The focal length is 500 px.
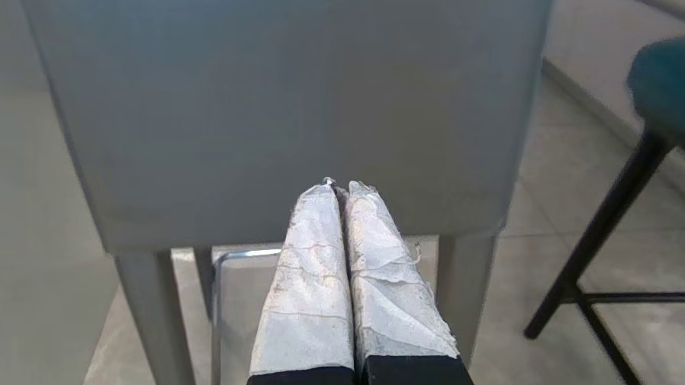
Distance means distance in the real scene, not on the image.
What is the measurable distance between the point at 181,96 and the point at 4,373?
1.892ft

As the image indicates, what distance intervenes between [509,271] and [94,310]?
954 mm

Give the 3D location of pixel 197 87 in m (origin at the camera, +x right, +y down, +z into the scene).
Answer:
(-0.107, -0.078, 0.363)

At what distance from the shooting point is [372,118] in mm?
398

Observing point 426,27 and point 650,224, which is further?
point 650,224

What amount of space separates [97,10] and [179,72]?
0.214ft

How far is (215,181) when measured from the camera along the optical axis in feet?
1.342

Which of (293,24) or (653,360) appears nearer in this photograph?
(293,24)

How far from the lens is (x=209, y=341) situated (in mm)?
1018

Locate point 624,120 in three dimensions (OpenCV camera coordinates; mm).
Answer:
(895, -226, 1689)

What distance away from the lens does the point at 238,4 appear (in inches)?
13.20

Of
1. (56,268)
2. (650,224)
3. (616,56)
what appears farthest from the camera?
(616,56)

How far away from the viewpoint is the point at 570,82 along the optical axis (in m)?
1.995

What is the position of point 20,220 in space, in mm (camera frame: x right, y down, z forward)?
(-502, 42, 727)

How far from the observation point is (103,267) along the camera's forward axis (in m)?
1.049

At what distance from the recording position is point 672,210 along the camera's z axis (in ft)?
4.732

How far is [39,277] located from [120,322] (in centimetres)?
31.0

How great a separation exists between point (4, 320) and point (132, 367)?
0.337m

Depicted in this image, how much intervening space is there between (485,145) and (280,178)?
0.173m

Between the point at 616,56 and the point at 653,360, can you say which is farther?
the point at 616,56

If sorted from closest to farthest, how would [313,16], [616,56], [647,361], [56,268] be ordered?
[313,16]
[56,268]
[647,361]
[616,56]

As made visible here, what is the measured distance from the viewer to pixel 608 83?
1757 millimetres

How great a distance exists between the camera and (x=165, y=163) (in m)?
0.393
